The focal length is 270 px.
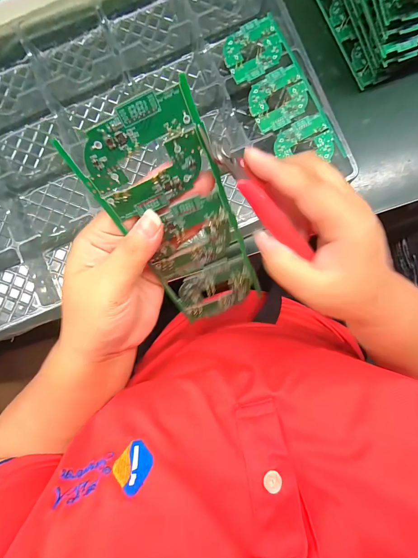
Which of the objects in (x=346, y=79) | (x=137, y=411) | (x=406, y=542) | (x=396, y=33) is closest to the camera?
(x=406, y=542)

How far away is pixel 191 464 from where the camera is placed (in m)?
0.17

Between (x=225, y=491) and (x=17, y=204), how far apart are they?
0.36 meters

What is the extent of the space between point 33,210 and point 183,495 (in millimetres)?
329

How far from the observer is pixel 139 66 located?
0.33m

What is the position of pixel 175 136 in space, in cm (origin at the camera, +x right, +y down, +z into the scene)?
(-1.7, -7.3, 14.0)

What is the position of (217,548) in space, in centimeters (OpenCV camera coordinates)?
(0.4, 14.2, 14.4)

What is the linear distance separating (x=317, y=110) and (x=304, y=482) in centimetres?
32.2

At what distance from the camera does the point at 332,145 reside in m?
0.28

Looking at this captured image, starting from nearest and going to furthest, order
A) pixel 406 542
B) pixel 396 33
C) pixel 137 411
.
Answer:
pixel 406 542 → pixel 137 411 → pixel 396 33

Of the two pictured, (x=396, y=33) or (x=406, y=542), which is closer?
(x=406, y=542)

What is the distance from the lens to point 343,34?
1.048 ft

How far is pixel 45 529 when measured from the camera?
0.16 metres

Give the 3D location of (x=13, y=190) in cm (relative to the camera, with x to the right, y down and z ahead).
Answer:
(-23.3, -10.6, 32.6)

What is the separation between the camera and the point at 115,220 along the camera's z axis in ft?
0.55

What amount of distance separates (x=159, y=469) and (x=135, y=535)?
1.25 inches

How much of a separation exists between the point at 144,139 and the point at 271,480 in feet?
0.68

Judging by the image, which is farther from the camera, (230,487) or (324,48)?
(324,48)

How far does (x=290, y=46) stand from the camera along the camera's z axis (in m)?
0.29

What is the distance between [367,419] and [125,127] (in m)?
0.22

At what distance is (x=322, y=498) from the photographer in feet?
0.51

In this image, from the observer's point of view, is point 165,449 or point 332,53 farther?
point 332,53

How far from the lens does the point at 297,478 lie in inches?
6.46
